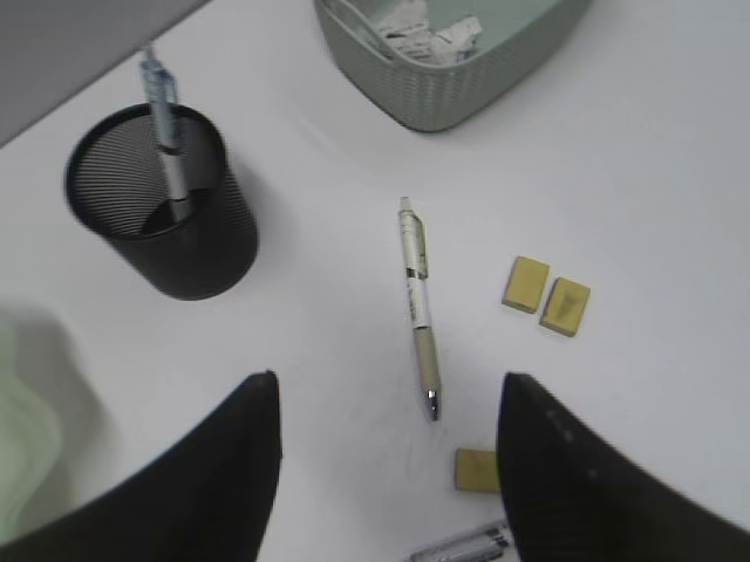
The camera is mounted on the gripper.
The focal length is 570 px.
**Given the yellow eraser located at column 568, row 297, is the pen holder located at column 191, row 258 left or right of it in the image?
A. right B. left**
B

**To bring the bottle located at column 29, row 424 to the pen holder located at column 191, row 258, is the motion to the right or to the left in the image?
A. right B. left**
A

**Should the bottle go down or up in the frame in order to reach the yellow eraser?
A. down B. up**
B

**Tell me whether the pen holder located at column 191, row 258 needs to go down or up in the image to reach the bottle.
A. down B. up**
A

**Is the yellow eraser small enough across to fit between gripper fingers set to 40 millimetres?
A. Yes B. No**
A

